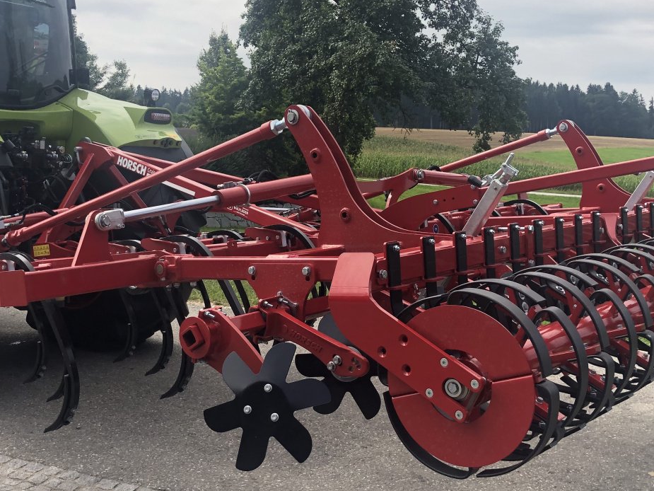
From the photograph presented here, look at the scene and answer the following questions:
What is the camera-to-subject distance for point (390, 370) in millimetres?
2756

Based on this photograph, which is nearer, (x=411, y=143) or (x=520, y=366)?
(x=520, y=366)

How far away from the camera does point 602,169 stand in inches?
169

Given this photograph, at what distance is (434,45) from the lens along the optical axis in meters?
20.9

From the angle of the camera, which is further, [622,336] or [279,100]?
[279,100]

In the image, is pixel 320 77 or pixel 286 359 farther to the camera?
pixel 320 77

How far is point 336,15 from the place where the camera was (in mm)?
19911

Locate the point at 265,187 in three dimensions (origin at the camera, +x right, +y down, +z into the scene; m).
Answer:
(-0.25, -0.24, 3.62)

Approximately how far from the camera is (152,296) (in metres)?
4.96

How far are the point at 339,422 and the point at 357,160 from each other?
18.1m

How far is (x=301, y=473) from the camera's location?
369 centimetres

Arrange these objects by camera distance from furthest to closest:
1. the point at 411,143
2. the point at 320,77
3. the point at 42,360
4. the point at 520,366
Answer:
the point at 411,143, the point at 320,77, the point at 42,360, the point at 520,366

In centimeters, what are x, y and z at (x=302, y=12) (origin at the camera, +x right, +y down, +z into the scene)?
(-59, -551, 2085)

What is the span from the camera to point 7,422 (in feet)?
14.3

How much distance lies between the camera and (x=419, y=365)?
2.68 meters

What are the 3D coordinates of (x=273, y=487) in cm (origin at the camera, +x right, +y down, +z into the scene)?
(-22, 98, 354)

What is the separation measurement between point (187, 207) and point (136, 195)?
1.23m

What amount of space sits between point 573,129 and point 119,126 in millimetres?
2694

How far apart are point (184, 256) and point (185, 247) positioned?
1.62 feet

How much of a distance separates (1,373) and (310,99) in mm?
15963

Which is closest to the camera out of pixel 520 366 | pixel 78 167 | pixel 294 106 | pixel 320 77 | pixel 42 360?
pixel 520 366

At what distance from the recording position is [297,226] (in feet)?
14.4

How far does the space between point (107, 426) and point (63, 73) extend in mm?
2461
